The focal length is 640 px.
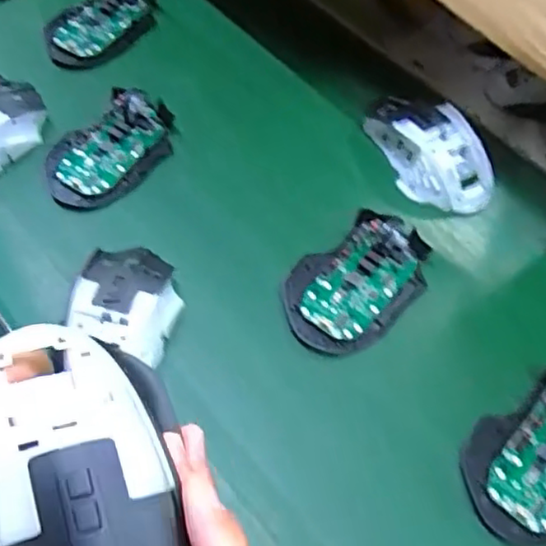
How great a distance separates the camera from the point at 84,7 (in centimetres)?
57.6

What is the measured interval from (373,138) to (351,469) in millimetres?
259

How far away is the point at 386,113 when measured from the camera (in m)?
0.532

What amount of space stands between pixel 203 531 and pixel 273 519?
0.251 m

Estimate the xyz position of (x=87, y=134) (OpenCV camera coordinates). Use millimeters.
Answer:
(-145, -107, 495)

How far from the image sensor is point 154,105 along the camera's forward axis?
51.2cm

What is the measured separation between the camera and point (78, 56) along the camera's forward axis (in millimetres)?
550

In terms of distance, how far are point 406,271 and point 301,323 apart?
0.084 m

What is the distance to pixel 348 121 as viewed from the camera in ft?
1.785

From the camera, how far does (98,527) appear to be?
16.4 centimetres

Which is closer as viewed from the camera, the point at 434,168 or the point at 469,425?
the point at 469,425

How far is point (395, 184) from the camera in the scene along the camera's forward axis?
0.522m

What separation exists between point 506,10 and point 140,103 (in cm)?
25.5

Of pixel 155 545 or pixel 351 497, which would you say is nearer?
pixel 155 545

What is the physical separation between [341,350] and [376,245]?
0.081m

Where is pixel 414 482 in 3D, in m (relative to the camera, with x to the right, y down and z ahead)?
(0.087, 0.131, 0.408)

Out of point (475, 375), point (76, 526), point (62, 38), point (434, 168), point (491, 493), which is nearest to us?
point (76, 526)

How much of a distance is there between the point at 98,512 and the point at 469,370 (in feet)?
1.075

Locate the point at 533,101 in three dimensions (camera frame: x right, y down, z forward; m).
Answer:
(0.204, -0.134, 0.571)

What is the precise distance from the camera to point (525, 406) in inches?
16.65

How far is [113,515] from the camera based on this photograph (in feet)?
0.550

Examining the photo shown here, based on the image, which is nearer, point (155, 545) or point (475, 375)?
point (155, 545)

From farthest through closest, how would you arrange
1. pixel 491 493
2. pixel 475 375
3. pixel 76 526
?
1. pixel 475 375
2. pixel 491 493
3. pixel 76 526
